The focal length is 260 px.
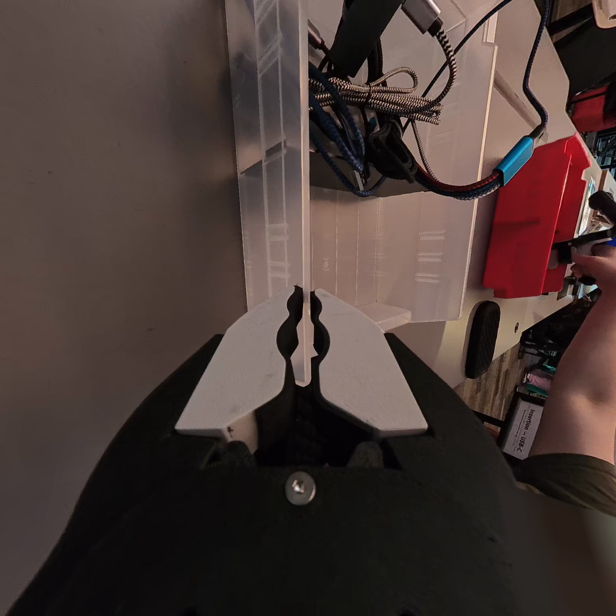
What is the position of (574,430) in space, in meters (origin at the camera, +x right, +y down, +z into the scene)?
(0.456, 0.209, 0.443)

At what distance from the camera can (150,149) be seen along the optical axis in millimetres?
168

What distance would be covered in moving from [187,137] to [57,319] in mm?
144

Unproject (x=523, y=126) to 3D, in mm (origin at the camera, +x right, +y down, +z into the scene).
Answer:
(467, -394, 561)

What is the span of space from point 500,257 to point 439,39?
52.2 cm

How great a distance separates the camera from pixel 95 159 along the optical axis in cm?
15.3

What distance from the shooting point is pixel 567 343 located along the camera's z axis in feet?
5.922

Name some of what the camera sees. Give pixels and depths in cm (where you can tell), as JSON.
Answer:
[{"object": "blue connector", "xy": [515, 160], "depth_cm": 16.2}, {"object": "label", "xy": [523, 433], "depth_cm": 85.5}, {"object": "clear plastic bin", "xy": [303, 200]}, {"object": "silver plug", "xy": [421, 13], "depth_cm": 13.1}]

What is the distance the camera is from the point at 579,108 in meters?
3.221

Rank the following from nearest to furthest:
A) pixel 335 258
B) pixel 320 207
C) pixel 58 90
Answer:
pixel 58 90, pixel 320 207, pixel 335 258

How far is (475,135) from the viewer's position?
0.239 m

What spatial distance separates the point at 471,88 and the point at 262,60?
0.203 meters

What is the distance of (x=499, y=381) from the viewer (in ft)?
11.266

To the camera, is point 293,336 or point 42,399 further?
point 42,399

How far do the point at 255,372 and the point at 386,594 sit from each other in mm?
54

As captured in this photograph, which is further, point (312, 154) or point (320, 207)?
point (320, 207)

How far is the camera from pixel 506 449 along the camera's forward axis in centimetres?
85.1

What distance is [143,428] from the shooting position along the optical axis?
0.064 m
